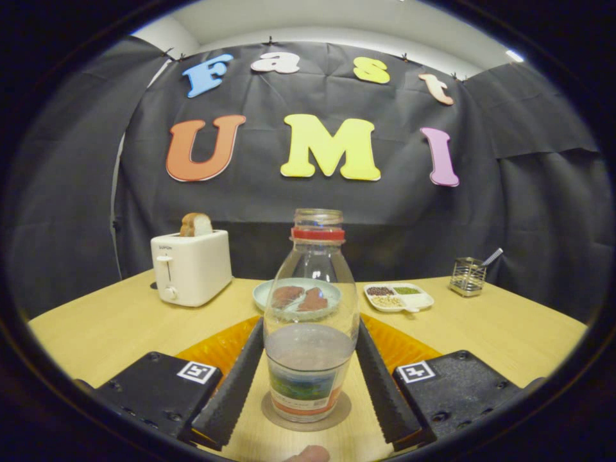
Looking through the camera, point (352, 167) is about 67.7 centimeters away.
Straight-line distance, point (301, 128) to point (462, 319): 79.8 centimeters.
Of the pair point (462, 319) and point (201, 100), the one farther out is point (201, 100).
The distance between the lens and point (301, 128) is 67.2 centimeters.
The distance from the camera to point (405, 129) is 70.1 centimeters.
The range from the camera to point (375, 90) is 69.9 centimeters.
